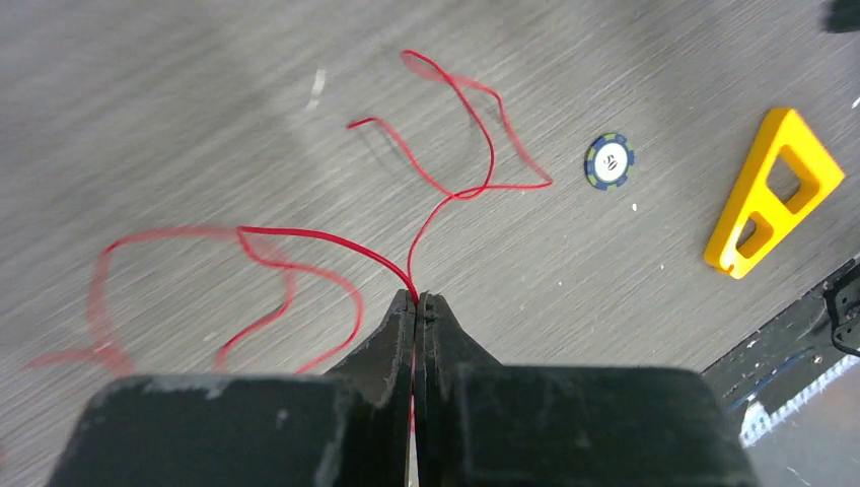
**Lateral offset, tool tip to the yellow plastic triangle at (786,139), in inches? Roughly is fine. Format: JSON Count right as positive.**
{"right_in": 11}

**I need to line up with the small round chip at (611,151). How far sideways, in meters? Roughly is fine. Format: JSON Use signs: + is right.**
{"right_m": 0.13}

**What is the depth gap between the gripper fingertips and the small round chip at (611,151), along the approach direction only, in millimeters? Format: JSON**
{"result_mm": 165}

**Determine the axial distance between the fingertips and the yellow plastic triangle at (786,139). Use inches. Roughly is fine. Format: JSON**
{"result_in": 8}

